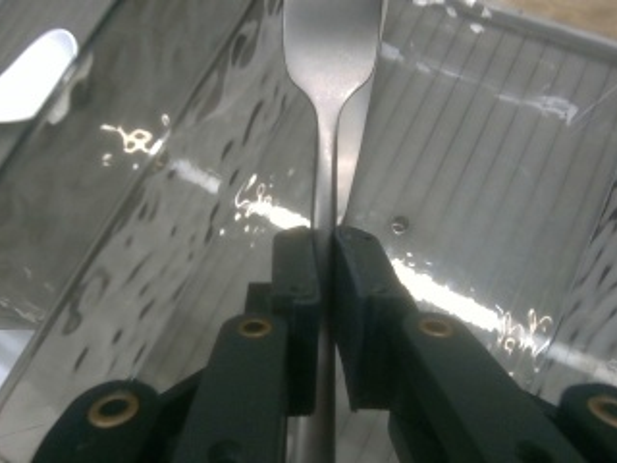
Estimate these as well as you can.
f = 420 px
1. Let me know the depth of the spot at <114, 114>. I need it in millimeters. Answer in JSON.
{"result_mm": 163}
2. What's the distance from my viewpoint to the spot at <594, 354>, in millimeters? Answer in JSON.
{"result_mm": 144}
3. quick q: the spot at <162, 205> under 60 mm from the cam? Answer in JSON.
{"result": false}
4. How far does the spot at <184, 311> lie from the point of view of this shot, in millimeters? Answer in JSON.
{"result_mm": 188}
